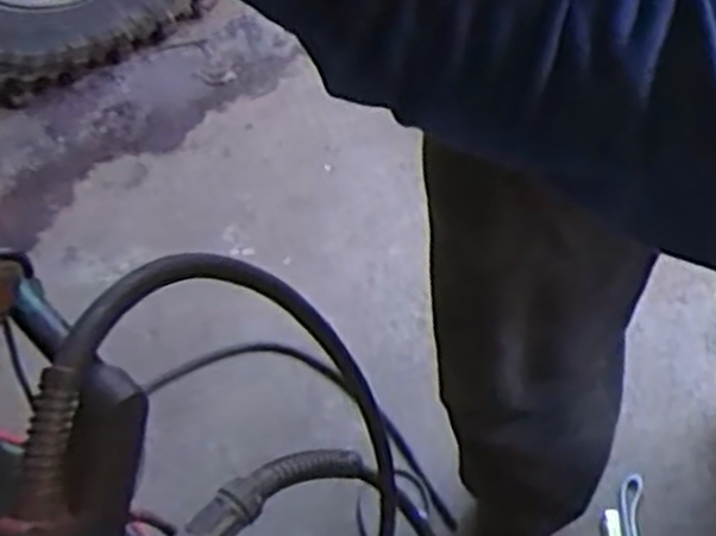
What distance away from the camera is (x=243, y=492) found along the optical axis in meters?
0.798

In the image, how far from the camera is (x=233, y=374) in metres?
1.303

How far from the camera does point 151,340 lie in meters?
1.376

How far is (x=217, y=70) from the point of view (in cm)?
186.5

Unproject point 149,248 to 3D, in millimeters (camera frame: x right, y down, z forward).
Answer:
(-346, -35, 1563)

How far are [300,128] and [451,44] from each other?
140.9cm

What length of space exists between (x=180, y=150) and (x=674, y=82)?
152.5 centimetres

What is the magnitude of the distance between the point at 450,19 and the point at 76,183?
59.44 inches

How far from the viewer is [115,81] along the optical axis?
1848mm

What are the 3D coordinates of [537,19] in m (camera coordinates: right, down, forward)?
(0.056, -0.078, 0.273)

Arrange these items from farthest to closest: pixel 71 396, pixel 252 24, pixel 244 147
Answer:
pixel 252 24, pixel 244 147, pixel 71 396

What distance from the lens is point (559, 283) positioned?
61.5 cm

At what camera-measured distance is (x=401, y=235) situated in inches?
60.01

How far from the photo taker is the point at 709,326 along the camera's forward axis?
4.368 feet

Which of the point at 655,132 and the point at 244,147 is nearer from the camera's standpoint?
the point at 655,132

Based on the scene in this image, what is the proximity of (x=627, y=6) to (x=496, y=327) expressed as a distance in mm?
408

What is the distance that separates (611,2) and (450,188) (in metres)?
0.362

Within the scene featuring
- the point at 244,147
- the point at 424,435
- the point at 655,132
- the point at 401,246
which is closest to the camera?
the point at 655,132

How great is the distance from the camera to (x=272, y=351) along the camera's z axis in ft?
4.384

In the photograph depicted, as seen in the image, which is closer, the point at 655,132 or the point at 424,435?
the point at 655,132

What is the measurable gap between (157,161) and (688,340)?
100.2 cm

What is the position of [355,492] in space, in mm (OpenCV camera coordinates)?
(0, 285, 1181)

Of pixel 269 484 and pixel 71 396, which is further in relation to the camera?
pixel 269 484
